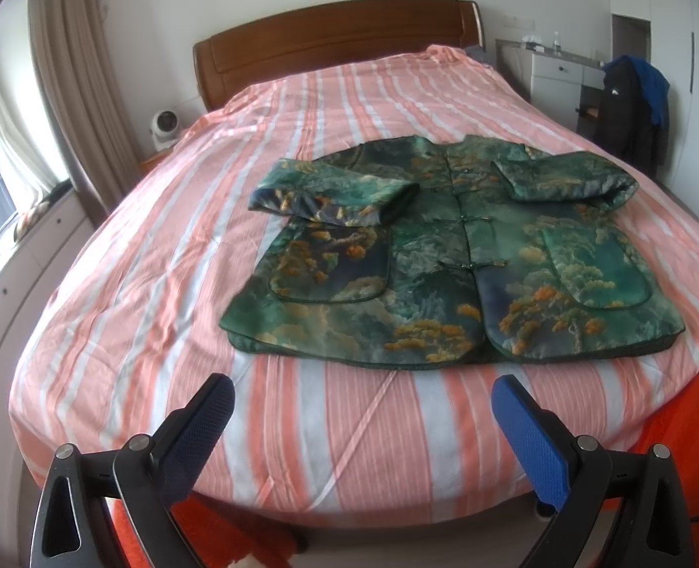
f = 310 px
In this image, the pink striped bed at [189, 268] is behind the green patterned jacket at [443, 253] by roughly 4.3 in.
For the spot at [465, 339] versus the spot at [479, 446], closer to the camera is the spot at [479, 446].
Of the spot at [546, 378] and the spot at [471, 83], nearest the camera position is the spot at [546, 378].
The straight-line distance between the green patterned jacket at [443, 253] and the spot at [546, 378] is 7.6 in.
In terms of distance to the camera, between the spot at [373, 281] and the spot at [527, 447] the larger belongs to the spot at [373, 281].
